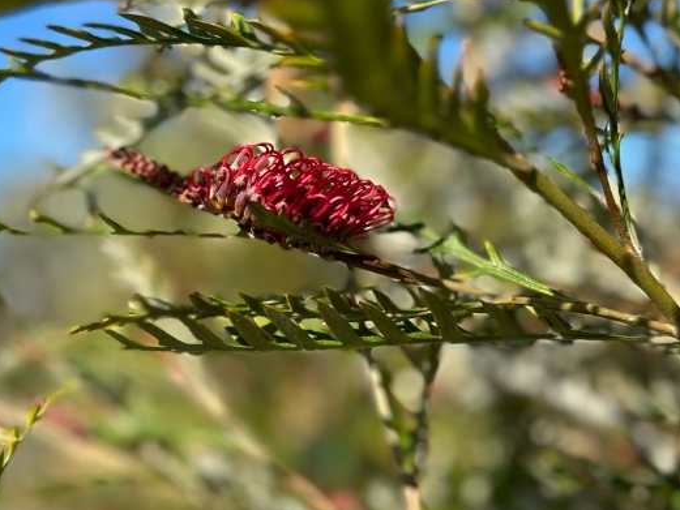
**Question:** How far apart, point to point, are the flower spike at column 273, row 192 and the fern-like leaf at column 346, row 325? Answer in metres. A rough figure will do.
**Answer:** 0.03 m

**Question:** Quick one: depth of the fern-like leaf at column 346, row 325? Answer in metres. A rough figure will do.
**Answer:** 0.22 m

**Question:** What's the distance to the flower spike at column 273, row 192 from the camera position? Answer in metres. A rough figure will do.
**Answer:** 0.24 m

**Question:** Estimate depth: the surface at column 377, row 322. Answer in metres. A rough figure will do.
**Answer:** 0.23 m

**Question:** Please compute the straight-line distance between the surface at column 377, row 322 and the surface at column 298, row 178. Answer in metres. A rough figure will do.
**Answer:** 0.04 m

